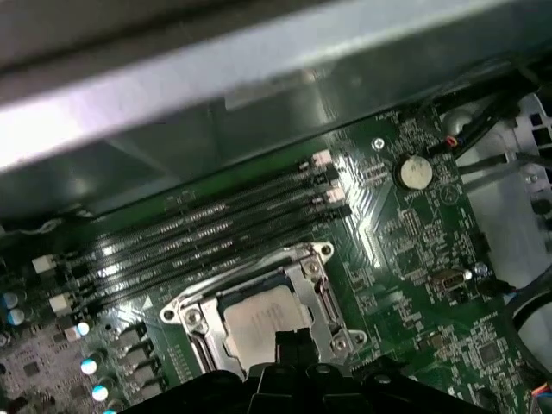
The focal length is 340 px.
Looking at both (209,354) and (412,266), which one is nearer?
(209,354)

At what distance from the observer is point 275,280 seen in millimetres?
189

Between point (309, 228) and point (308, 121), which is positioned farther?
point (309, 228)

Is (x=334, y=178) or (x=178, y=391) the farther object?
(x=334, y=178)

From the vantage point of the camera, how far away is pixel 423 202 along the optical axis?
20.7 cm

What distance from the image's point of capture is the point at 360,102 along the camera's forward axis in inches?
5.98

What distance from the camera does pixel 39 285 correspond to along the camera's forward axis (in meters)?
0.178

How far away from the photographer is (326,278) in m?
0.193

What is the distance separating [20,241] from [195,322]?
3.77 inches

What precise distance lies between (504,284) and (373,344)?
3.32 inches

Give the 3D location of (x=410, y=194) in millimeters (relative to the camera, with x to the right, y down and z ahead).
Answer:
(82, -10, 205)

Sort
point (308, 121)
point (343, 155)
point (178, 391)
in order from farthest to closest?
1. point (343, 155)
2. point (308, 121)
3. point (178, 391)

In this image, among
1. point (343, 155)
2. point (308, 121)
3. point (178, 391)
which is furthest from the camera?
point (343, 155)

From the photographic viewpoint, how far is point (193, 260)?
187mm

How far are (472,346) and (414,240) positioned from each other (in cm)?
7.7

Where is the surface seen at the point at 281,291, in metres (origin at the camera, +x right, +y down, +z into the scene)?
(0.004, 0.044, 0.186)

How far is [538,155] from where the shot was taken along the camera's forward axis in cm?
22.3

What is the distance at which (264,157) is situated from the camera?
192mm

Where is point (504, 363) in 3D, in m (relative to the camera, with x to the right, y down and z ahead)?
(0.145, 0.096, 0.213)

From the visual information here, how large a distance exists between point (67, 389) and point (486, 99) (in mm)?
308

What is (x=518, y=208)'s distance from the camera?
0.756ft

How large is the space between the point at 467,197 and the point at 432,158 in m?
0.034

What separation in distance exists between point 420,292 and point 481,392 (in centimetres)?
7.5
